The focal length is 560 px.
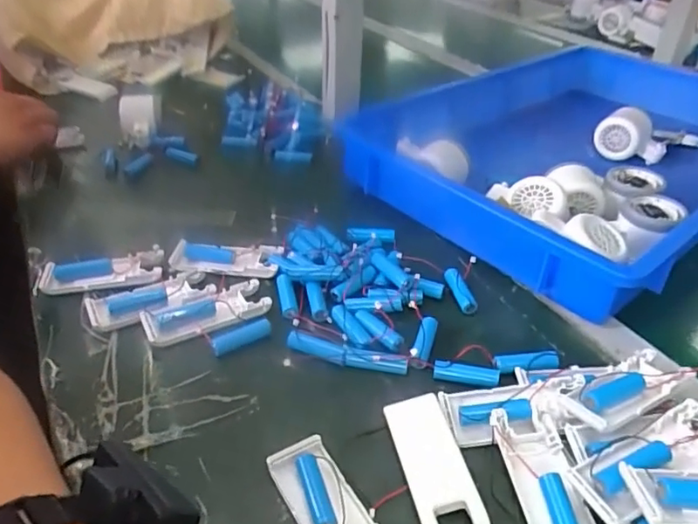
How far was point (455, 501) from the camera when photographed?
342 mm

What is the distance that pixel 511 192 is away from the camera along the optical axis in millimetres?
542

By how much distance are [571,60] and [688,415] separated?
0.690 m

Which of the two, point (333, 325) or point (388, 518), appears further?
point (333, 325)

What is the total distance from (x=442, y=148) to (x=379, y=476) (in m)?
0.374

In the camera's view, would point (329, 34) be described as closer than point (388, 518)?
No

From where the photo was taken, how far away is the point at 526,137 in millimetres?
791

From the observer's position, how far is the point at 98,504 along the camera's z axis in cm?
27.6

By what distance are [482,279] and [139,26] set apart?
0.789 metres

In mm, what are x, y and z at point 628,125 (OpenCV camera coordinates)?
(347, -169, 698)

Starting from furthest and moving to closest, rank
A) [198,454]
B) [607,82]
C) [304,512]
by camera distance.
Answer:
[607,82], [198,454], [304,512]

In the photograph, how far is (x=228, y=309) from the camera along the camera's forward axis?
0.490 meters

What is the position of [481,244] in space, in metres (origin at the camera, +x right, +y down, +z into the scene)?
(0.127, -0.017, 0.541)

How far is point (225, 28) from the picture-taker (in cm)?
98.7

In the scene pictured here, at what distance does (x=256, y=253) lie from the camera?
1.800ft

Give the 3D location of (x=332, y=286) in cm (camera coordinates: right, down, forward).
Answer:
(-1.5, 2.3, 51.2)

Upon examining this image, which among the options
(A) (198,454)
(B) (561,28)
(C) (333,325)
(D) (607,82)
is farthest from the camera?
(B) (561,28)

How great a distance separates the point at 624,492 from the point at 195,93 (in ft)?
2.695

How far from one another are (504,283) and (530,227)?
0.257 feet

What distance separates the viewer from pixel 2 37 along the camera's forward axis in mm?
878

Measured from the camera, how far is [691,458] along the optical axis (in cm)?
34.3

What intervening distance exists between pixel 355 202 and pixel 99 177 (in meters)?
0.332
